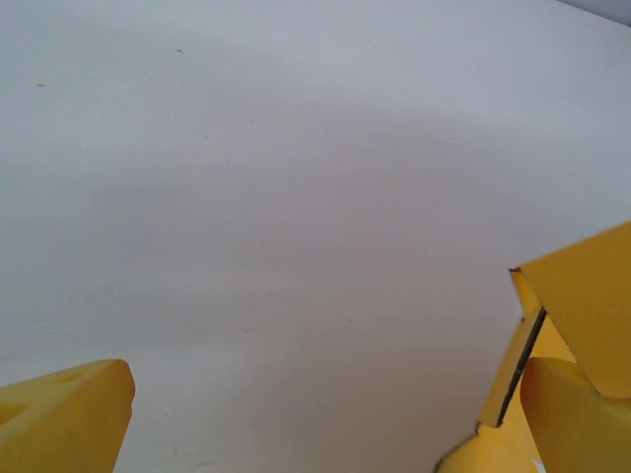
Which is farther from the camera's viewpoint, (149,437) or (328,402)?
(328,402)

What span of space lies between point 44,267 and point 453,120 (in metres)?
0.321

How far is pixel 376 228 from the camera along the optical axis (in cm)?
26.6

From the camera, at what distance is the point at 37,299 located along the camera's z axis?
17.3cm

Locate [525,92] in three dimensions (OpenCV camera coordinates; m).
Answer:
(0.228, -0.155, 0.411)

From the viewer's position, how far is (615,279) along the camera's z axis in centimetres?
8.3

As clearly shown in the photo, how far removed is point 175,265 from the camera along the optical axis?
20.3 cm

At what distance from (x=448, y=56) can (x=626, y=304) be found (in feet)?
1.174

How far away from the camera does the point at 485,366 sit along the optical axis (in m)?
0.263

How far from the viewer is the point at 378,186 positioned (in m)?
0.279

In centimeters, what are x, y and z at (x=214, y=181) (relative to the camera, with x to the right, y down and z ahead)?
(-5.8, -3.2, 22.8)

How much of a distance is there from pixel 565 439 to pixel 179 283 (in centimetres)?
17.3

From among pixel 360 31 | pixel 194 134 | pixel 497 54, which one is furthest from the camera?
pixel 497 54

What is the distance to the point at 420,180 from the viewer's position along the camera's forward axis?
0.299 metres

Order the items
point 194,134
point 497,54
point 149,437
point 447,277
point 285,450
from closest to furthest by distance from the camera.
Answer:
point 149,437, point 285,450, point 194,134, point 447,277, point 497,54

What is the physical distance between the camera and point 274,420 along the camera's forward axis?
7.72 inches

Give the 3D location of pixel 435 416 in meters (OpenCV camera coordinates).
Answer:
(0.075, 0.109, 0.234)

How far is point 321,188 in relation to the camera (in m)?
0.258

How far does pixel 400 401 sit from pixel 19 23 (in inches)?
12.02

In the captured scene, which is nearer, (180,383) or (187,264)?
(180,383)

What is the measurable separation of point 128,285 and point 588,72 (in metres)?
0.590

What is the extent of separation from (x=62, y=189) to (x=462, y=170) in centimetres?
28.6

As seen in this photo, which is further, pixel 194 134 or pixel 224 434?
pixel 194 134
